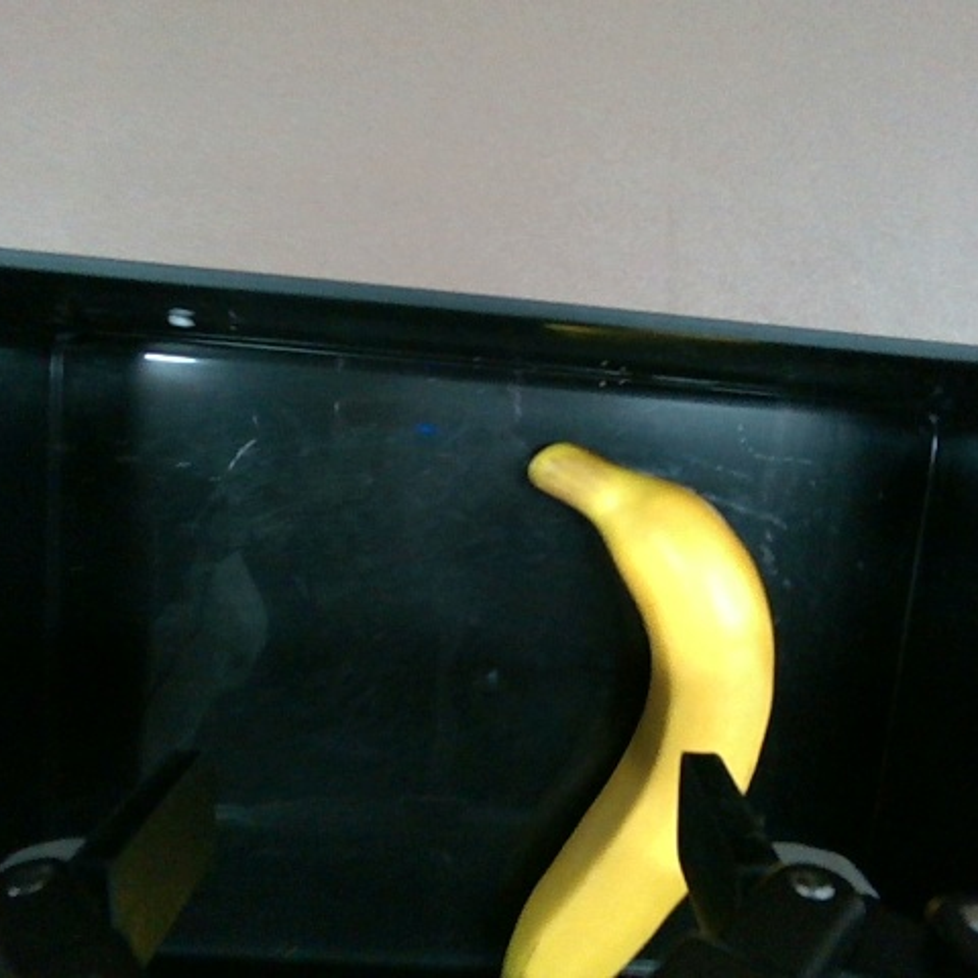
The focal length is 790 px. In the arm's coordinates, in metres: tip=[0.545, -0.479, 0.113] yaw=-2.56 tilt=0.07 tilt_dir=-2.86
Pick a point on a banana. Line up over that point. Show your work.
Banana: at (614, 881)
Going straight down, the gripper lands at: (444, 643)
Gap right in the picture ~ 0.052 m
Gap up in the picture ~ -0.070 m
Picture right, in the arm's axes = (cos(yaw), sin(yaw)) = (cos(-2.56), sin(-2.56)) = (-0.836, -0.549)
Picture up, in the arm's axes = (-sin(yaw), cos(yaw)) = (0.549, -0.836)
Move = gap right * picture right + gap up * picture up = 0.052 * (-0.836, -0.549) + (-0.070) * (0.549, -0.836) = (-0.082, 0.030) m
New position = tip + move = (0.545, -0.479) + (-0.082, 0.030) = (0.463, -0.449) m
Distance to move = sqrt((-0.082)**2 + 0.030**2) = 0.087 m
Lined up before moving (within 0.02 m)? 0.087 >= 0.02, so no
